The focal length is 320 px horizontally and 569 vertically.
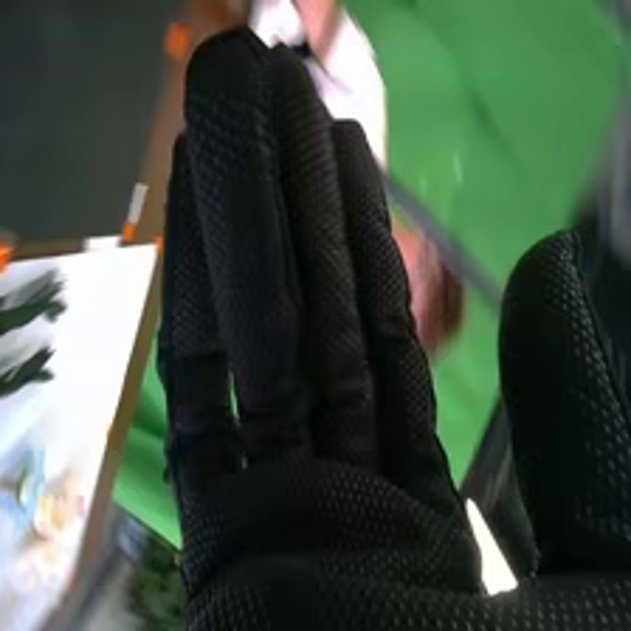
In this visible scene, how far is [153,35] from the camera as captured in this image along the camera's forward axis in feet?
0.825

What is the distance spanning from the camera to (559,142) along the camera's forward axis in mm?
863

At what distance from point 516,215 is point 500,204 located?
58 millimetres

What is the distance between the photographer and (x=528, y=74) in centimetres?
82.4

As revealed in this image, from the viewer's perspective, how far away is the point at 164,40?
0.878ft

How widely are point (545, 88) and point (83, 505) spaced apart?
3.569ft

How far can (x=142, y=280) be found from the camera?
1.166 feet

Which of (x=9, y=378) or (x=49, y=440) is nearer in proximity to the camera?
(x=9, y=378)

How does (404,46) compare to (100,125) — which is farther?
(404,46)

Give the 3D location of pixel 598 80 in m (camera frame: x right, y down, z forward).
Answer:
(0.728, -0.341, 0.822)

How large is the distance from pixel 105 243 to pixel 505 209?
0.984 metres

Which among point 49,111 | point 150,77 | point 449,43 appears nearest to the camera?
point 49,111

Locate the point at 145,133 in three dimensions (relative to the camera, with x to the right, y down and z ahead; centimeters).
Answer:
(-15.4, -8.9, 28.0)

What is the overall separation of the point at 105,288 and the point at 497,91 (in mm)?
923

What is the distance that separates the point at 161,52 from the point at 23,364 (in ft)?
0.557

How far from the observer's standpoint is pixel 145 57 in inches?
9.87

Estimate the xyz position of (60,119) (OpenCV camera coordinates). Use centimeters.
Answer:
(-16.1, -6.8, 19.7)

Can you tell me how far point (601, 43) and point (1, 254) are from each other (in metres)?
1.153

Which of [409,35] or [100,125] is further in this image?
[409,35]

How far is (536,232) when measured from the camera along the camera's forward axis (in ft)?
3.076

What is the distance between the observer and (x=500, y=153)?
0.878m

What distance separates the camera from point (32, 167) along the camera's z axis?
7.41 inches

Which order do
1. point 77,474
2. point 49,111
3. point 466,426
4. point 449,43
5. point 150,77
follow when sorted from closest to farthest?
1. point 49,111
2. point 150,77
3. point 77,474
4. point 449,43
5. point 466,426
